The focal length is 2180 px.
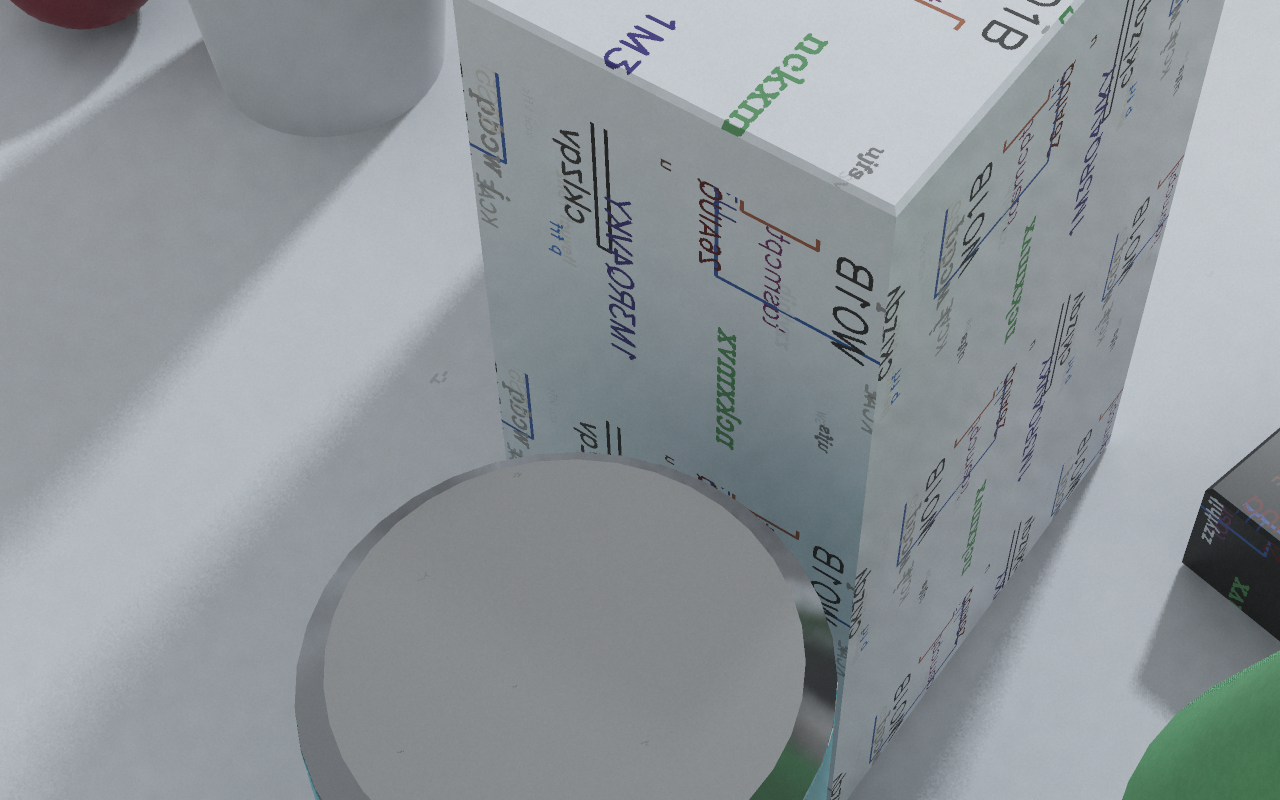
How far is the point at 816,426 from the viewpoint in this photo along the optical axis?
0.295 m

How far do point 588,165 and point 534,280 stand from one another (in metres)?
0.033

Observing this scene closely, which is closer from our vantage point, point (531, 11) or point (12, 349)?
point (531, 11)

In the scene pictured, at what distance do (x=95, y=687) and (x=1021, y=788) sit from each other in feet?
0.554

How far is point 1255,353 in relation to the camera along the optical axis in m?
0.442

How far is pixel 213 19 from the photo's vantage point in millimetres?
460

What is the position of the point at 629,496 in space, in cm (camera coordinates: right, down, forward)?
(-0.1, 1.2, 27.6)

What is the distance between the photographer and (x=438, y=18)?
0.479 m

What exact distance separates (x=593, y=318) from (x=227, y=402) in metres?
0.150

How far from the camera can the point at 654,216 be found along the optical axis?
0.933 ft

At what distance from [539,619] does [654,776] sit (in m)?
0.025

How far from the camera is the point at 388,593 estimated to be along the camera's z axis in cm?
26.8

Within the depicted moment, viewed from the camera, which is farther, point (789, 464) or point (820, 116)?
point (789, 464)

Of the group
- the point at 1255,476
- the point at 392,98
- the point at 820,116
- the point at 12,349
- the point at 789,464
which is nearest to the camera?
the point at 820,116

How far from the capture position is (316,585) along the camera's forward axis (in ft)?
1.356

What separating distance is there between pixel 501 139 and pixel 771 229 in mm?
45

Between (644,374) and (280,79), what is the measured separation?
0.185 metres

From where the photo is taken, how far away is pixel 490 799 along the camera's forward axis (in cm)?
25.1

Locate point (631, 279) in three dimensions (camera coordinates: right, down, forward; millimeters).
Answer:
(-1, -16, 298)

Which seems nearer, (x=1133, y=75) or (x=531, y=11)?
(x=531, y=11)

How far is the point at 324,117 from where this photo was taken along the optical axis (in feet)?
1.568

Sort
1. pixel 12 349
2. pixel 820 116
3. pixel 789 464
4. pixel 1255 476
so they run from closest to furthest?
pixel 820 116 < pixel 789 464 < pixel 1255 476 < pixel 12 349

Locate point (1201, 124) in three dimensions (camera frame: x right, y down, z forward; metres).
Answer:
(0.124, -0.061, 0.481)
